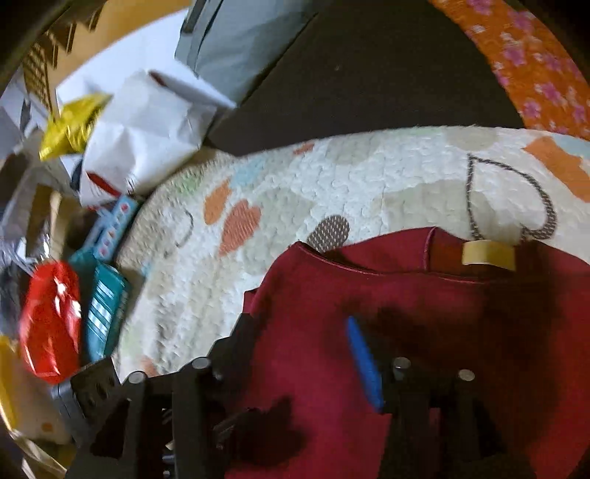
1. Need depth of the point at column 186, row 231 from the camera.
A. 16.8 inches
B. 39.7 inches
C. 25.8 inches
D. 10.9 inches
A
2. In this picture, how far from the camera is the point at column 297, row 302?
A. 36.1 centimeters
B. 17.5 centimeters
B
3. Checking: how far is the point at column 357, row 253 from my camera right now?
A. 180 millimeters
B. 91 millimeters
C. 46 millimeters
A
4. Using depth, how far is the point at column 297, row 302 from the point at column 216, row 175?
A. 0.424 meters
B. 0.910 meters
A
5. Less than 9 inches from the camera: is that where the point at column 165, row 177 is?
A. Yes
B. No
B
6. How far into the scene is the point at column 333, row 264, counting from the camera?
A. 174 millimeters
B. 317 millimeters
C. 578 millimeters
A
